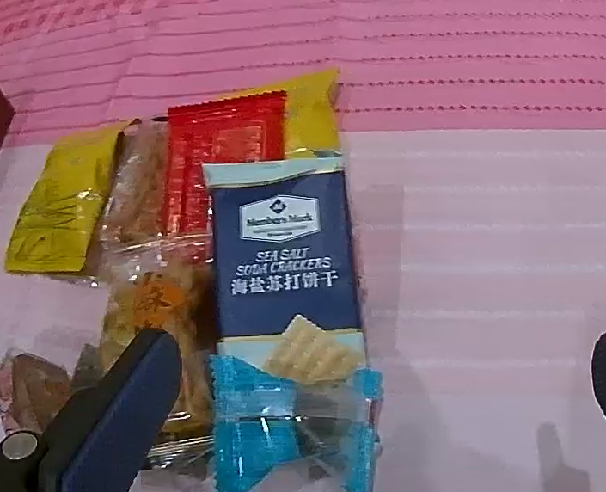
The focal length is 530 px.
The distance between the lens and the blue sea salt cracker pack at (290, 262) is 7.5 inches.
The light blue candy pack at (295, 421) lies at roughly 6.0 inches from the camera.
From where the picture was taken, point (492, 255) is about 8.2 inches away.
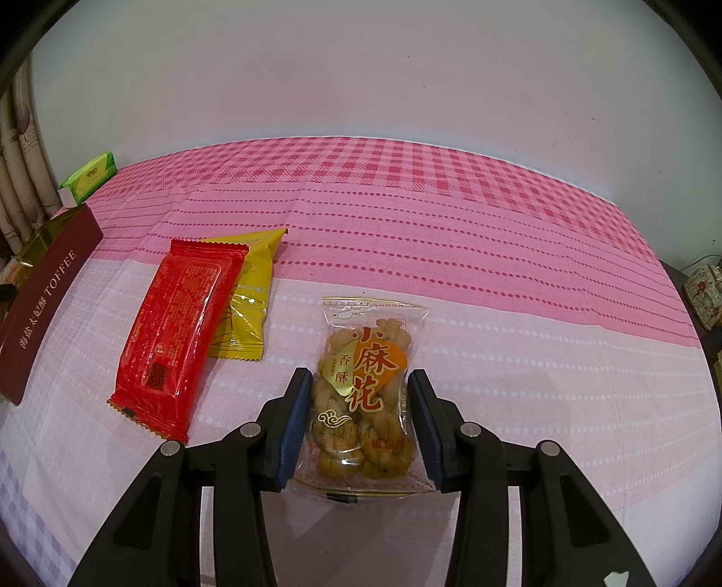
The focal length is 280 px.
The distance between the lens and the yellow wrapper at (253, 289) is 5.9 inches.
Point (459, 186) lies at roughly 10.2 inches from the camera.
From where the picture was taken, point (451, 489) is about 2.5 inches away.
